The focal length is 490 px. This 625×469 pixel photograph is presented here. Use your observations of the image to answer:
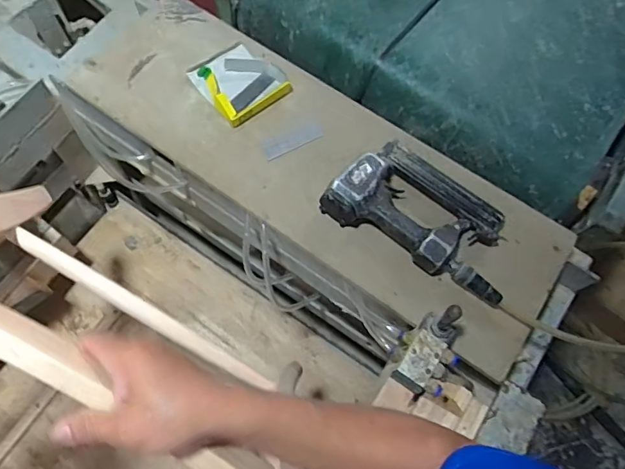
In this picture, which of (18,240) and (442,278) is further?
(442,278)

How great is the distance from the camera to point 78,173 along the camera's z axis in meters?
1.104

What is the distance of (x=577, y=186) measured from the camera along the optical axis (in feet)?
3.118

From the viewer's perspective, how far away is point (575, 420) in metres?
1.419

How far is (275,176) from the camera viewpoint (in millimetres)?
773

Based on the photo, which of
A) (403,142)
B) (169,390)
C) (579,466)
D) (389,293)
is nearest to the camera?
(169,390)

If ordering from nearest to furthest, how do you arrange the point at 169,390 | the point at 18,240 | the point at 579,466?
the point at 169,390 < the point at 18,240 < the point at 579,466

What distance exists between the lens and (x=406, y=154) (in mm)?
781

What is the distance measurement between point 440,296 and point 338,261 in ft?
0.497

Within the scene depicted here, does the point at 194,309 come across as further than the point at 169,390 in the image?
Yes

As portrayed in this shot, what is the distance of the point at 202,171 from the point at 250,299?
1.395ft

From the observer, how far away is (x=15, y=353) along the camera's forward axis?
1.217 feet

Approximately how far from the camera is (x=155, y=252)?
1151 millimetres

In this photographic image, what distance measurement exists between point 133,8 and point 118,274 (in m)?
0.576

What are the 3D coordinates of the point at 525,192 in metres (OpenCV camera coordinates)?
(0.413, -0.082, 0.985)

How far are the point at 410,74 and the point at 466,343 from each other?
21.88 inches

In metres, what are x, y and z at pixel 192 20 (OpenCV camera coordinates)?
(-0.221, -0.392, 0.894)

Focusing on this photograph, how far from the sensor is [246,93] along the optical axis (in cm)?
81.1

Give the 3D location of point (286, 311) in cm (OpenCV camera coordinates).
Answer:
(-5.8, 17.1, 109.9)

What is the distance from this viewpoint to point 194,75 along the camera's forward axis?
82.7cm

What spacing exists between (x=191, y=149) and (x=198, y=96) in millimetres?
105

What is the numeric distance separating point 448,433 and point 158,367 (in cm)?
25.4

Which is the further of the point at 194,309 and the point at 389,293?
the point at 194,309
